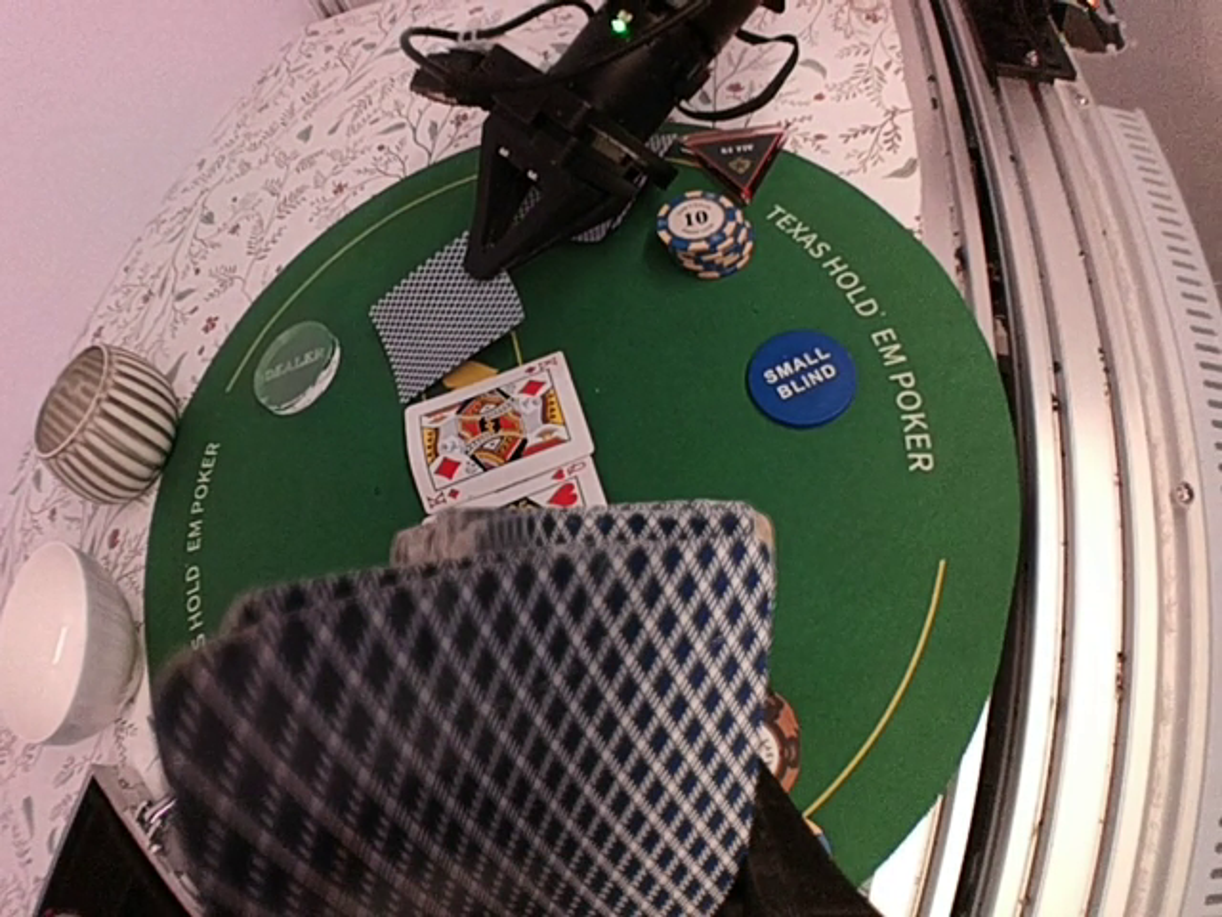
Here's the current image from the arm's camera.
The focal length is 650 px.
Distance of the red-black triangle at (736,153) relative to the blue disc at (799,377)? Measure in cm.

~15.3 cm

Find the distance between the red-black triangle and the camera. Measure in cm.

~34.1 cm

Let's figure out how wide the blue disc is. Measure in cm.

~4.8 cm

